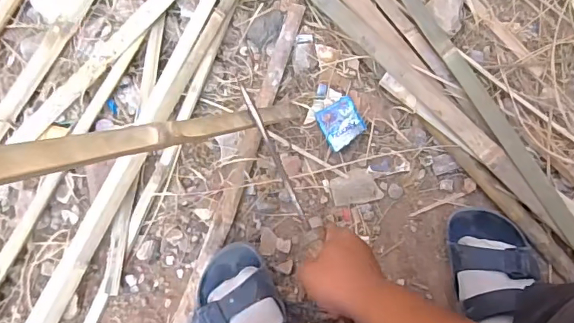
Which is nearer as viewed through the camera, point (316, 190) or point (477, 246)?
point (477, 246)

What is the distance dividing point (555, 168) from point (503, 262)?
16.5 centimetres

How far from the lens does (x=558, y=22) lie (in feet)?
2.108

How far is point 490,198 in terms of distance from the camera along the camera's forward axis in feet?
2.132

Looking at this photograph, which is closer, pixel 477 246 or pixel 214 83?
pixel 477 246

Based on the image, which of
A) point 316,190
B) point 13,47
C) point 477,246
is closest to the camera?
point 477,246

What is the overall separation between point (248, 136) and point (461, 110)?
313mm

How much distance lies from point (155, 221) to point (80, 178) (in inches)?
5.09

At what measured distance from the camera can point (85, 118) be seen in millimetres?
745

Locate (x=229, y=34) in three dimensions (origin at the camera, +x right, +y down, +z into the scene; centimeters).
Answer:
(-9.0, -20.1, 74.5)

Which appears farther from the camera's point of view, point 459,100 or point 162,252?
point 162,252

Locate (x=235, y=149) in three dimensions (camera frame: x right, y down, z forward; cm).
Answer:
(-7.6, -2.0, 73.0)

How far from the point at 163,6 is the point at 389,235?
48.9cm

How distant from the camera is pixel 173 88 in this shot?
0.712 m

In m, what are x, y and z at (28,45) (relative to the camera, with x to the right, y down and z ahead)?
(-0.406, -0.186, 0.785)

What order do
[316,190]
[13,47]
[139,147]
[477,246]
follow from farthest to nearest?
[13,47] → [316,190] → [477,246] → [139,147]

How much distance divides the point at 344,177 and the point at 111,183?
338 millimetres

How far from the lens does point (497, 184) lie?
0.630 meters

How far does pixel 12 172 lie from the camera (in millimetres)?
302

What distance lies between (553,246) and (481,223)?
100 millimetres

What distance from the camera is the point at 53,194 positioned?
0.740m

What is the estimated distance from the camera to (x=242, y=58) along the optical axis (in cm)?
75.3

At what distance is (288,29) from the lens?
2.348ft
